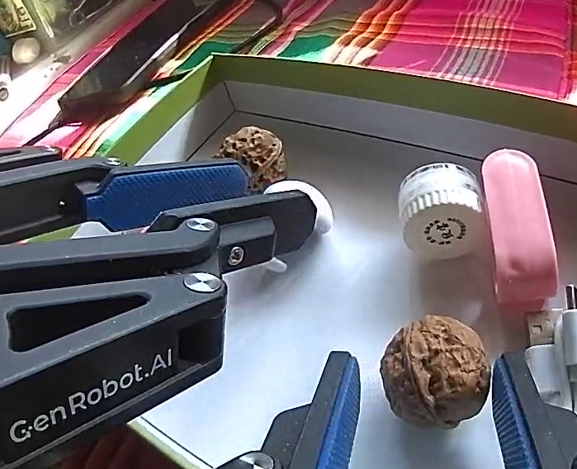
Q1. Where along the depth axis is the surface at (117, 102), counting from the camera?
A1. Roughly 30.8 cm from the viewpoint.

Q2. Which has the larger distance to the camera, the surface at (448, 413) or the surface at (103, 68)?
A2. The surface at (103, 68), by depth.

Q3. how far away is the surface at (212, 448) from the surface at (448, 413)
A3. Straight line: 7.4 cm.

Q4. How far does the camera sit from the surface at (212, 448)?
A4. Maybe 14.4 cm.

